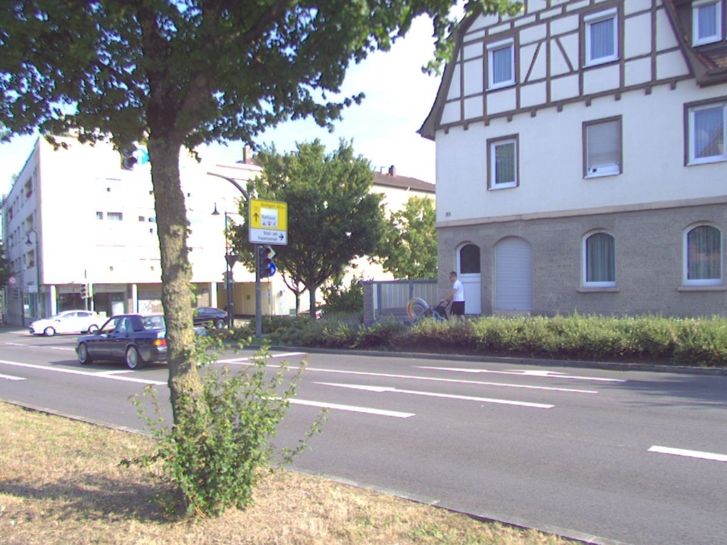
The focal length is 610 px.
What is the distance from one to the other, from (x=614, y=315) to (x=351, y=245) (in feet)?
41.7

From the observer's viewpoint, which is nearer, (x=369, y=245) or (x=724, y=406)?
(x=724, y=406)

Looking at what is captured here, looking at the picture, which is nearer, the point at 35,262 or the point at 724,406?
the point at 724,406

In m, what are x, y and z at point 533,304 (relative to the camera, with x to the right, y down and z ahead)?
(5.08, 0.92, 18.29)

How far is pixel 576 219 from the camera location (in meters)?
17.4

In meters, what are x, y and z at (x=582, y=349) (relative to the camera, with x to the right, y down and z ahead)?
(4.99, 1.71, 13.89)

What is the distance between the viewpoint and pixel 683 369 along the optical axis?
1225 cm

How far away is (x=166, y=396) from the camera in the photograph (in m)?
10.5

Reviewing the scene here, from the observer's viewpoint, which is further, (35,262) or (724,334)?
(35,262)

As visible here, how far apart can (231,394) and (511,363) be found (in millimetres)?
7129

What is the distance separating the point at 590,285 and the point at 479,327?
3788 mm

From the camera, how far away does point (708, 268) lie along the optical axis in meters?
15.6

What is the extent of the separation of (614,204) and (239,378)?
1095 cm

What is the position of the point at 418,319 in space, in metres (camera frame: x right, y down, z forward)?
(1.72, 1.42, 18.99)

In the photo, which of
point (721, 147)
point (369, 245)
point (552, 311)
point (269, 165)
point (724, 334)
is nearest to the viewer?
point (269, 165)

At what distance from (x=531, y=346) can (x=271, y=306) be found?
3943 centimetres

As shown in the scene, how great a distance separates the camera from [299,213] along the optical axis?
26071mm

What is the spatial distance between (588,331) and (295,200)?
577 inches

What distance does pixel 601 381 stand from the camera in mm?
11320

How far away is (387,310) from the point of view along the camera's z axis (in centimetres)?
2235

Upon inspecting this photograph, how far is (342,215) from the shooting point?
25629 mm

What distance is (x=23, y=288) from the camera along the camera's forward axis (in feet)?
175

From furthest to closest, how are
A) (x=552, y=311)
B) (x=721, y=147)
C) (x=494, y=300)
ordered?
(x=494, y=300) → (x=552, y=311) → (x=721, y=147)
